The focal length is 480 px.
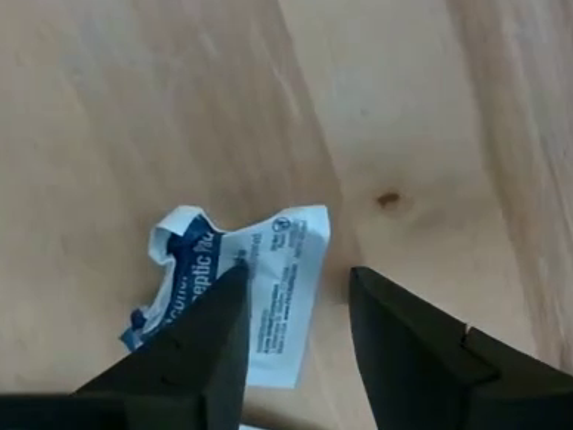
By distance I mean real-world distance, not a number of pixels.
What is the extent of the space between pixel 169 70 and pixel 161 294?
0.05m

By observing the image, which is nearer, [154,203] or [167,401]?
[167,401]

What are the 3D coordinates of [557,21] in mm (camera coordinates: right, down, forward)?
(54, -39, 98)

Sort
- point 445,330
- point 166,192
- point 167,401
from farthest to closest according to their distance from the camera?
point 166,192, point 445,330, point 167,401

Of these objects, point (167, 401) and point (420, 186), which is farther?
point (420, 186)

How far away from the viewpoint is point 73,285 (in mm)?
104

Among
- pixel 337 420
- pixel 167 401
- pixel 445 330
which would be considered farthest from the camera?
pixel 337 420

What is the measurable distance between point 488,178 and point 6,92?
0.331 ft

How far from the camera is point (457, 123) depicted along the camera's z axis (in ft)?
0.33

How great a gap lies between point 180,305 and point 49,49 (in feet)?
0.19

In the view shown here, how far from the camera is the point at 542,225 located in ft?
0.36

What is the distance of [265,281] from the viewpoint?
0.349 ft

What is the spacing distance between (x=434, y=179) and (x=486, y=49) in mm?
28

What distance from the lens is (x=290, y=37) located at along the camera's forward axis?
93 millimetres

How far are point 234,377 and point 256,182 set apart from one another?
40 millimetres

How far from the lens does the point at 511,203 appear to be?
0.356 feet

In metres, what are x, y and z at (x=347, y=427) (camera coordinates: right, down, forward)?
(0.015, 0.054, 0.123)

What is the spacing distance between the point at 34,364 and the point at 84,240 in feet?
0.11

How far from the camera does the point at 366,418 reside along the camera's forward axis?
4.82 inches

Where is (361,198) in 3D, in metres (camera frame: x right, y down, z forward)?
(0.016, -0.004, 0.105)

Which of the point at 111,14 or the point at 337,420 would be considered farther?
the point at 337,420

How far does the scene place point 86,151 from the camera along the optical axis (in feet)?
0.31

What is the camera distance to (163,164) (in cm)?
9.8
